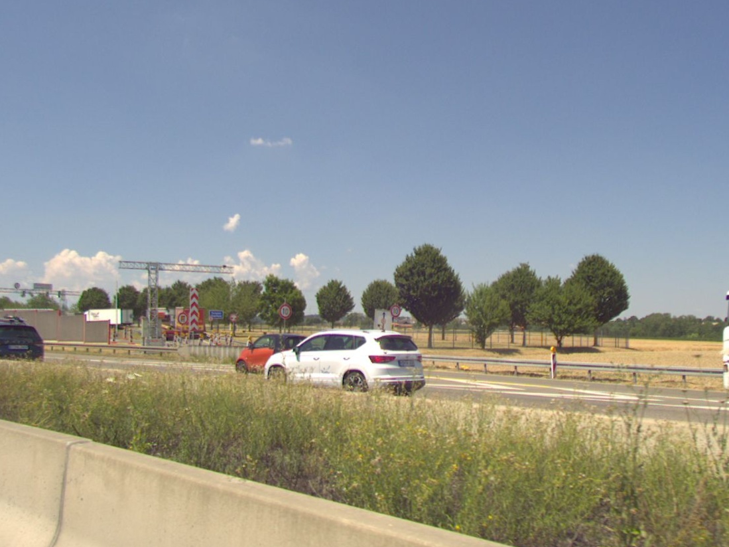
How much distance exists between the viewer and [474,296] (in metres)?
67.3

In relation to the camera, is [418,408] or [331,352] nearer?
[418,408]

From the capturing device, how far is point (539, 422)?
1156 centimetres

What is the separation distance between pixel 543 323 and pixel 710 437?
64413 millimetres

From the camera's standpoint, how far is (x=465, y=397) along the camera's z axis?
1686cm

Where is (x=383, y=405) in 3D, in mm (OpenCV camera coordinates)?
(406, 2650, 13555)

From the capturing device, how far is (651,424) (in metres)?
11.3

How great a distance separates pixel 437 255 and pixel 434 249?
1450 millimetres

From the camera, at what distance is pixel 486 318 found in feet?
218

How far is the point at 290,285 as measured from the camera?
72894 mm

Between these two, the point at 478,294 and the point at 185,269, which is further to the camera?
the point at 478,294

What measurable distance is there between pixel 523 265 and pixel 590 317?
1044 centimetres

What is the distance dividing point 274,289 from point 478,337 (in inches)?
905

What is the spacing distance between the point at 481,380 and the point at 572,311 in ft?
228

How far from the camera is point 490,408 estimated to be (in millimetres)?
13965

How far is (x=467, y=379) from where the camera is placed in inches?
161

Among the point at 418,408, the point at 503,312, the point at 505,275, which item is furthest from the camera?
the point at 505,275

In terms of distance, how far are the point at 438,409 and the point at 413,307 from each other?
53350 mm

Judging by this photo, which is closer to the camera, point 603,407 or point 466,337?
point 603,407

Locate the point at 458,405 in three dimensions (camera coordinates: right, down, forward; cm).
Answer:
(207, 283, 1441)

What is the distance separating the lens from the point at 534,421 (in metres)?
11.6

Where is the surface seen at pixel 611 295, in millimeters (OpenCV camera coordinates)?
(29467, 2600, 78141)

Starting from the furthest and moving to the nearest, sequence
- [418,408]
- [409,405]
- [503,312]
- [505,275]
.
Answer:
[505,275] > [503,312] > [409,405] > [418,408]
